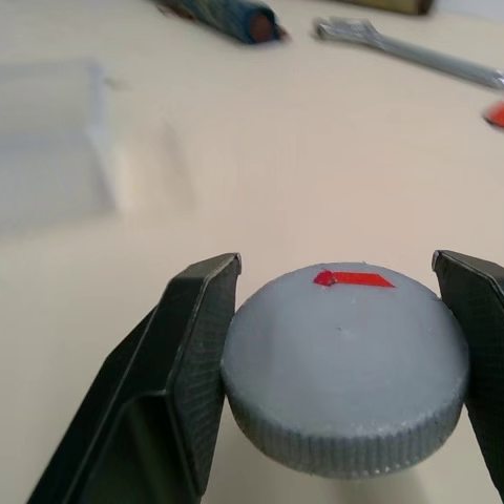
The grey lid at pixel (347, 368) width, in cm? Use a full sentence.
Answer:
From the image, the width of the grey lid at pixel (347, 368) is estimated at 4.5cm.
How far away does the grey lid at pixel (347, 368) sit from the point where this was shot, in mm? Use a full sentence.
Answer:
The camera sees the grey lid at pixel (347, 368) at a depth of 70mm.
